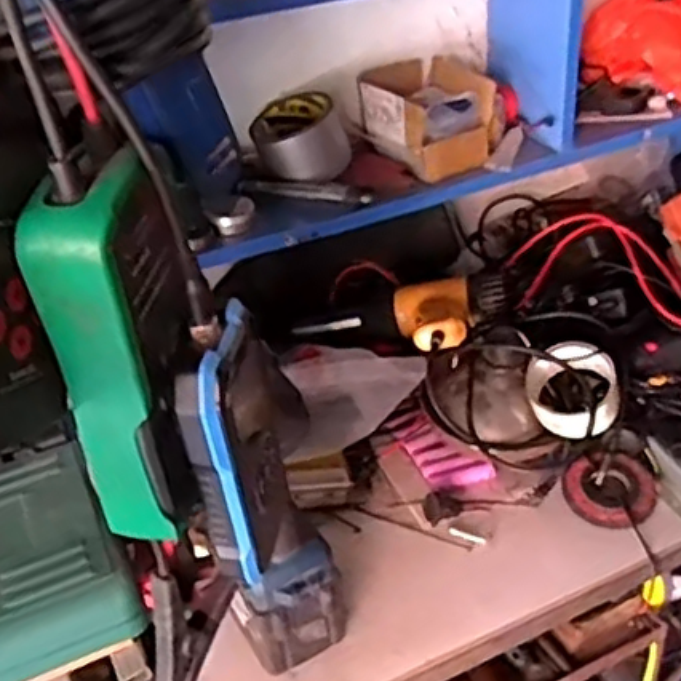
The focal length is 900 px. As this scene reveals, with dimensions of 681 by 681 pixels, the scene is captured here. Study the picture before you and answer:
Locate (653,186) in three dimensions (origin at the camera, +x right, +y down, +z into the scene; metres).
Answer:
(0.410, -0.202, 1.171)

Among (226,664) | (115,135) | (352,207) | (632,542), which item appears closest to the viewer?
(115,135)

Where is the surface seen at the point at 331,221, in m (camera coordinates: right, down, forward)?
(-0.008, -0.116, 0.890)

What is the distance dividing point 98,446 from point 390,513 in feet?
1.601

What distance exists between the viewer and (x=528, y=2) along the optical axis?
3.115 feet

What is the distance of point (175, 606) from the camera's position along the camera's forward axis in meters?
0.562

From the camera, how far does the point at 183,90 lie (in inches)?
16.43

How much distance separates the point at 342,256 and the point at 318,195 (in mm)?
156

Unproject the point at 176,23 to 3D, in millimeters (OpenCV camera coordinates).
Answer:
(-71, -138, 400)

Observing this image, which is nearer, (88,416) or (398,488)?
(88,416)

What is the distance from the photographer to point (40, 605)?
56.9 cm

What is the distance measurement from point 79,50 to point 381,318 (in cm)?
64.9

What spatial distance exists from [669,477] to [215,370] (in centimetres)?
59.5

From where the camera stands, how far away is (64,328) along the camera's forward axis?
0.379 meters

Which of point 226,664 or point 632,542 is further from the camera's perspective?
point 632,542

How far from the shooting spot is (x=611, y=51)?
104.7 cm

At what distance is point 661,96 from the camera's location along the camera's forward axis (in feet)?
3.391

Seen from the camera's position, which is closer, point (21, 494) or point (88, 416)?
point (88, 416)

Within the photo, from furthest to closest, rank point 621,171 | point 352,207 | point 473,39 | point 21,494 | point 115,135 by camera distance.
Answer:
point 621,171 > point 473,39 > point 352,207 > point 21,494 > point 115,135

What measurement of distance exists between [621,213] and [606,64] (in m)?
0.188

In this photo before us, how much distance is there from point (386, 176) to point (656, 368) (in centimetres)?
33.2

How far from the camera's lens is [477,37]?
103.7 centimetres

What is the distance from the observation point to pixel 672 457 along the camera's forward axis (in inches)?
33.83
